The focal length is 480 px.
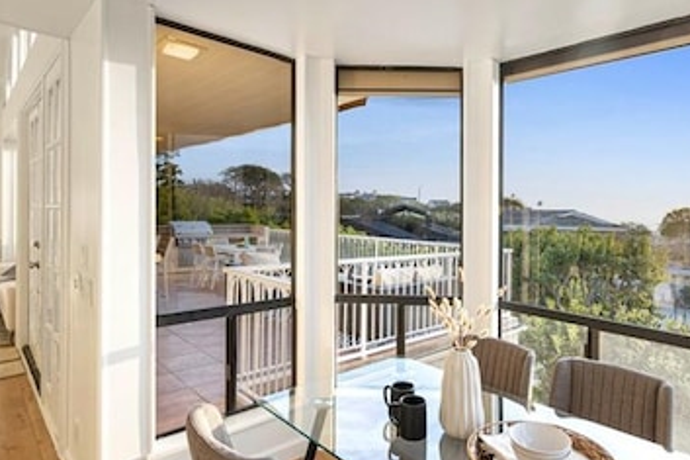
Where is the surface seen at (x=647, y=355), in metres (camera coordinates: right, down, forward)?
(1.57, 0.64, 2.26)

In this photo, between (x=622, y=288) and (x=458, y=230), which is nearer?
(x=622, y=288)

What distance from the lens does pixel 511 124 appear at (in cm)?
301

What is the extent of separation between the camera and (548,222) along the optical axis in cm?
281

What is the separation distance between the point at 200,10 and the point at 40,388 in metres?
3.20

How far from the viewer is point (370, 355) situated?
11.6 feet

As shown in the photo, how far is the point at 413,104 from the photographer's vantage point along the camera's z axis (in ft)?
10.7

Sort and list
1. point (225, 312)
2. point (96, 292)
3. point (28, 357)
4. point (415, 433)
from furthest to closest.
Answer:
point (28, 357), point (225, 312), point (96, 292), point (415, 433)

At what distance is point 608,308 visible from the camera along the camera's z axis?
8.02 ft

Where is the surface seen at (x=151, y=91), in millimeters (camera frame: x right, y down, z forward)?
(-919, -677, 2494)

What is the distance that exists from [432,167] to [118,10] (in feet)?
6.40

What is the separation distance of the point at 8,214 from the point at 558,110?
780 centimetres

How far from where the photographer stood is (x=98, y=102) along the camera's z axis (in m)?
2.38

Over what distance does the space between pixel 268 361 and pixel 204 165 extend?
1.28m

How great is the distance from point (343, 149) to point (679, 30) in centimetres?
202

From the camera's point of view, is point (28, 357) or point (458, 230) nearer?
point (458, 230)

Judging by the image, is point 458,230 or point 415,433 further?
point 458,230

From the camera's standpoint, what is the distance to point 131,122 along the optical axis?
2.43 m

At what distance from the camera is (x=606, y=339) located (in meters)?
2.45

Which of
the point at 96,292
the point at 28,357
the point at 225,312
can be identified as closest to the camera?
the point at 96,292

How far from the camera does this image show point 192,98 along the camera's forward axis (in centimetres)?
286

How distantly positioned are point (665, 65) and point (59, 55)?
11.2 ft

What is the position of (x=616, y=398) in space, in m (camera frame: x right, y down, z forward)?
(1.08, 0.67, 1.75)
